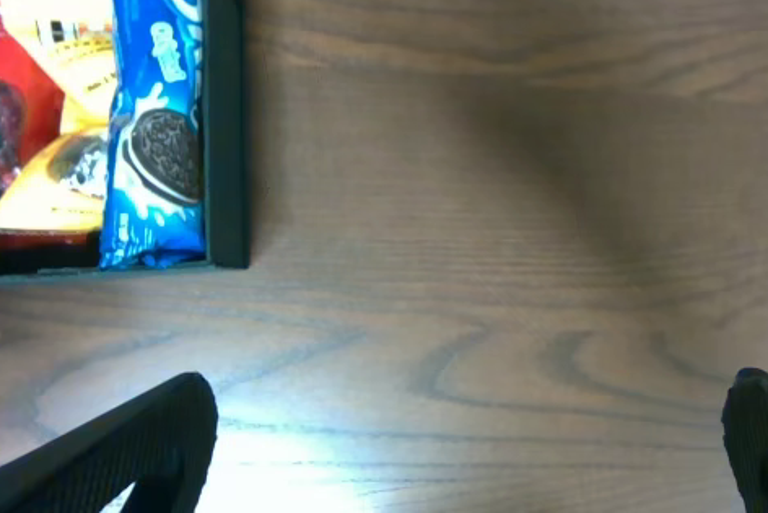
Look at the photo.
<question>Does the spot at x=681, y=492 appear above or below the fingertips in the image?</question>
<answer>below</answer>
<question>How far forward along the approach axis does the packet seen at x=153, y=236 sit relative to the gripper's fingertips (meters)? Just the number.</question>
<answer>0.141</answer>
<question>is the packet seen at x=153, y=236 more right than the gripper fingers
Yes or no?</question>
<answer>no</answer>
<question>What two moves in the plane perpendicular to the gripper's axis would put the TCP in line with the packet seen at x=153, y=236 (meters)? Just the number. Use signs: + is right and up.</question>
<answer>-0.143, -0.036</answer>
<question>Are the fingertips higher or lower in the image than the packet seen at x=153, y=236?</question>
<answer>lower</answer>
